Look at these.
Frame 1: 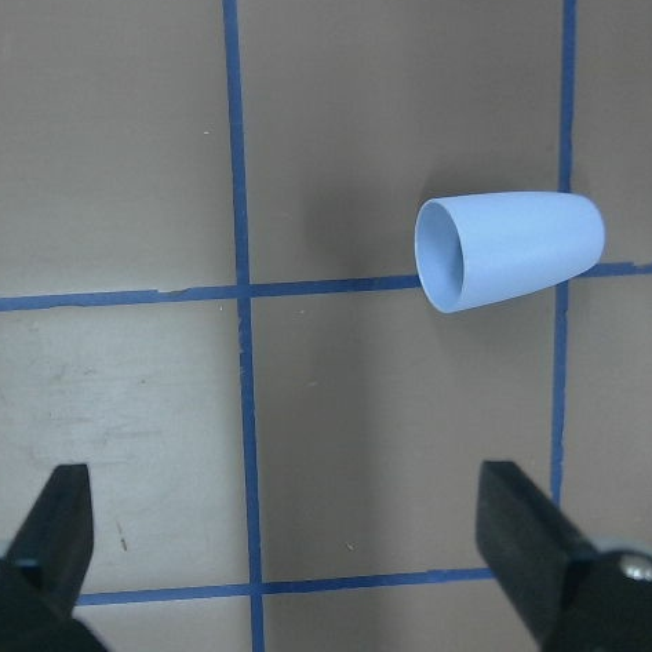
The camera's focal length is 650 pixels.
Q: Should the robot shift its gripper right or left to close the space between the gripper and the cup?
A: right
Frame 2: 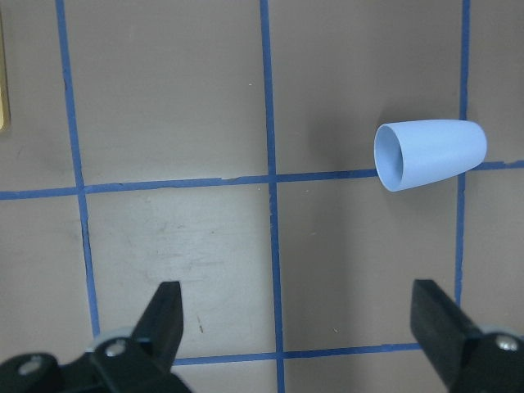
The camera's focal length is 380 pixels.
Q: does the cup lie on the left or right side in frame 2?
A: right
